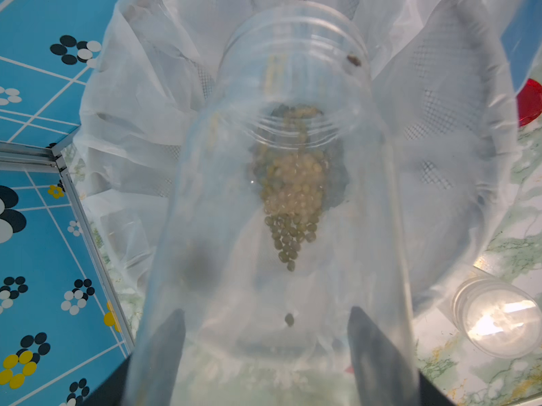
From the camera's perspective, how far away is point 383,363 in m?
0.07

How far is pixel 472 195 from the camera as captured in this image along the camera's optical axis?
120mm

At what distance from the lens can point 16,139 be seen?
423mm

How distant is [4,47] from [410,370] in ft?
1.84

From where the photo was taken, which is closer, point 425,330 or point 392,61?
point 392,61

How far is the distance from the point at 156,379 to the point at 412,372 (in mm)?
80

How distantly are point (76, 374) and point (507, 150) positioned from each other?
63.6 centimetres

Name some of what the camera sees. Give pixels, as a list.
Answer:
- clear lidless jar (292,88)

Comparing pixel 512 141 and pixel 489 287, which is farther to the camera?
pixel 489 287

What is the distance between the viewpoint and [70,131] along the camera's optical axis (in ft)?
1.48

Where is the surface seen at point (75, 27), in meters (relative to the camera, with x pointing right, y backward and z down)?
(-0.302, -0.324, -0.253)

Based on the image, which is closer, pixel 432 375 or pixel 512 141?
pixel 512 141

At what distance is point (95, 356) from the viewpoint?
452 millimetres

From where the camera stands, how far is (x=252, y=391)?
109 mm

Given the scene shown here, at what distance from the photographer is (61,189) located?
18.78 inches

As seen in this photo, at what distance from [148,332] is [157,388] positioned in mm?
21

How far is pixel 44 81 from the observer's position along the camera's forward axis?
1.232ft

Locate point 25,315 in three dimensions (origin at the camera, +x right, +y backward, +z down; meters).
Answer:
(-0.409, -0.371, 0.175)
